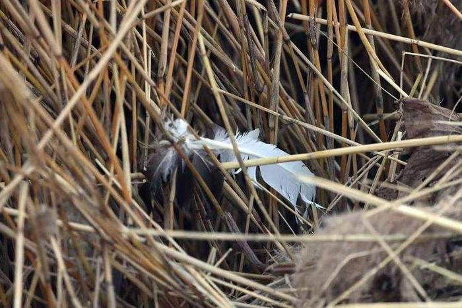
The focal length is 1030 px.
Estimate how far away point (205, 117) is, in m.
0.774
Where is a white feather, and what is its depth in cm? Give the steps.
Position in the image: (254, 151)
Opposite edges: (171, 122), (315, 189)
Size in the image = sqrt((315 - 171)**2 + (189 - 122)**2) = 159 px
Physical size ~ 11.0 cm
Depth = focal length * physical size / size in the image = 1030 * 11.0 / 159 = 71.3 cm
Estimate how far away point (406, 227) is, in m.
0.563
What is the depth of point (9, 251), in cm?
73.2
